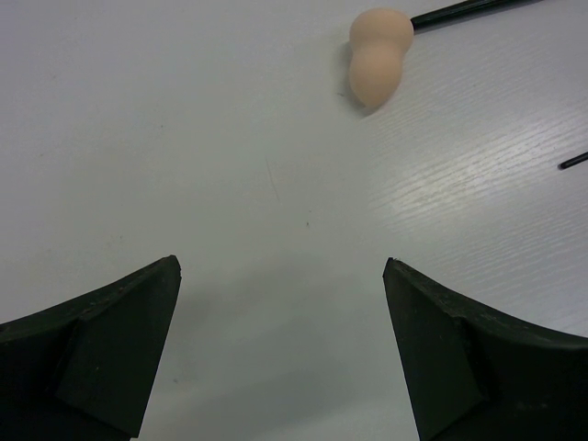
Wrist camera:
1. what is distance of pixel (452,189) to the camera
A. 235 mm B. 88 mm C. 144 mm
A. 235 mm
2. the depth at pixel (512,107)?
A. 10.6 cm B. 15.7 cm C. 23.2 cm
C. 23.2 cm
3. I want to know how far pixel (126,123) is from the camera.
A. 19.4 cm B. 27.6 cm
B. 27.6 cm
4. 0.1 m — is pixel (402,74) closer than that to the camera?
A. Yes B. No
B. No
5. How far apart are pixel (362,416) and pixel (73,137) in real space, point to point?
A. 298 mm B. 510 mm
A. 298 mm
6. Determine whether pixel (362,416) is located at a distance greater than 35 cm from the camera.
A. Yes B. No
B. No
